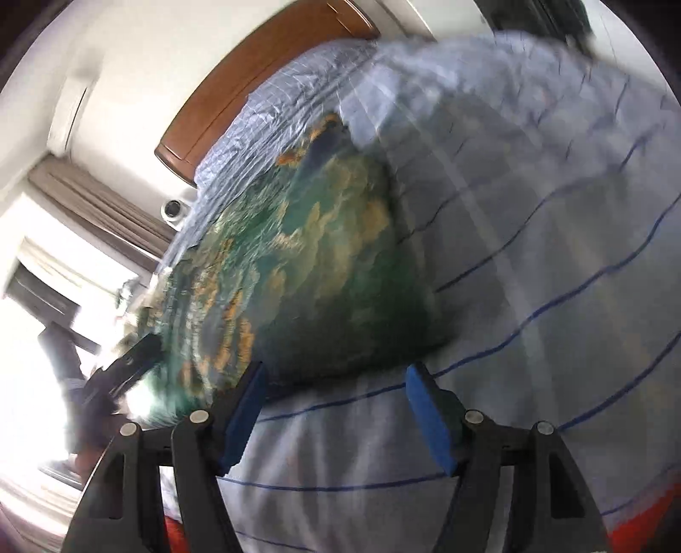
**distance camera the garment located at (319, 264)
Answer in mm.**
about 137 mm

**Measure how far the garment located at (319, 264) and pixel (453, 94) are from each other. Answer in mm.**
about 276 mm

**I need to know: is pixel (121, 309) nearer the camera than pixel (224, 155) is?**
no

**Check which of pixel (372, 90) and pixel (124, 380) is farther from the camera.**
pixel (372, 90)

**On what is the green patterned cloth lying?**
The green patterned cloth is lying on a bed covered with a greyish striped sheet.

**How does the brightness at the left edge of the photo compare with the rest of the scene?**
The left edge is much brighter and appears overexposed near the window.

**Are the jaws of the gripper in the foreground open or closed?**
They are open.

